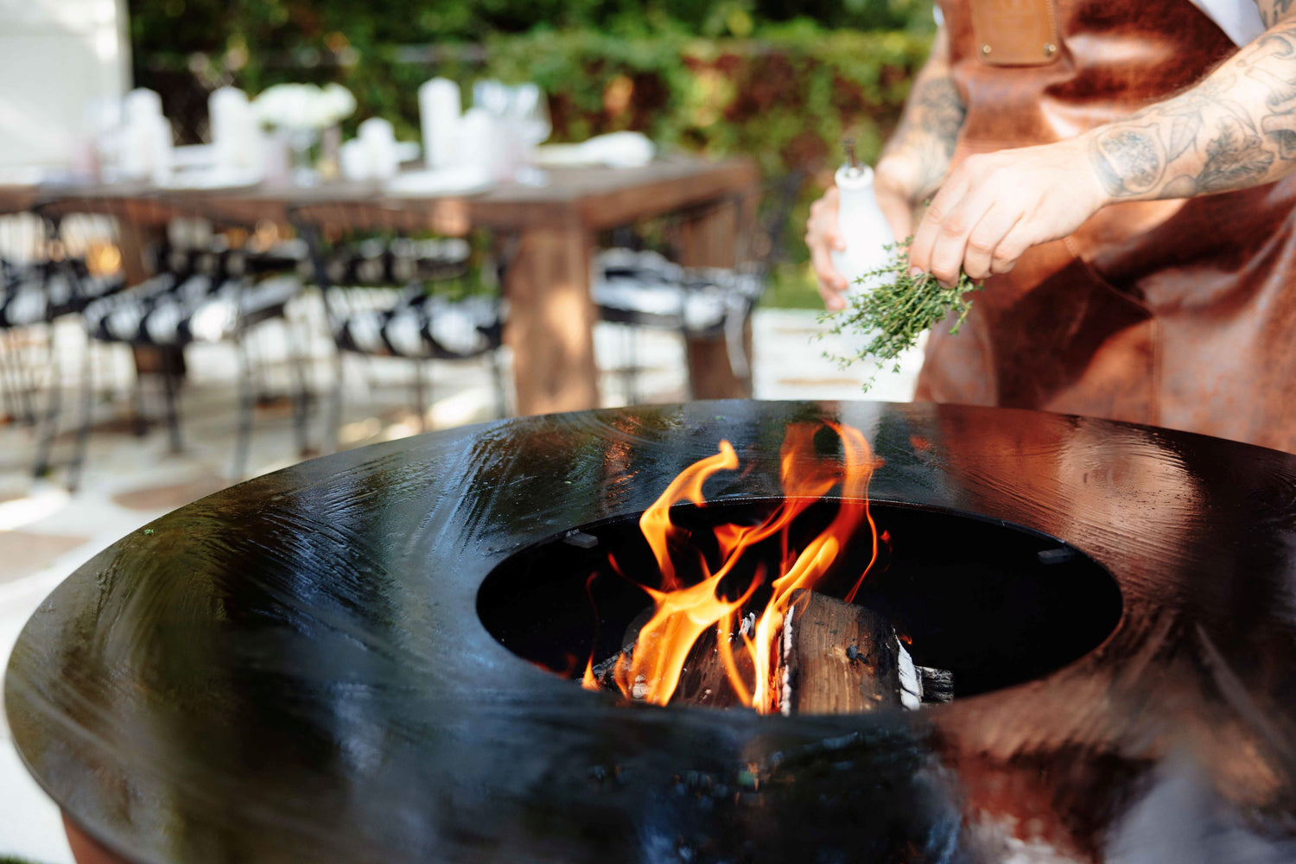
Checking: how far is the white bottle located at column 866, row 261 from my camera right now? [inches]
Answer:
61.5 in
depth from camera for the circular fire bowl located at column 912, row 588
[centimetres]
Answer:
146.8 cm
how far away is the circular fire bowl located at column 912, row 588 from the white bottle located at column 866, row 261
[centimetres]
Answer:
31.2 cm
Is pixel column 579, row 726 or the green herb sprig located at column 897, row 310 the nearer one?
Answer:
Pixel column 579, row 726
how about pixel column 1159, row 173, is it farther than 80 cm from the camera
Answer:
Yes
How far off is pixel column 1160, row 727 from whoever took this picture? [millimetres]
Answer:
1021 mm
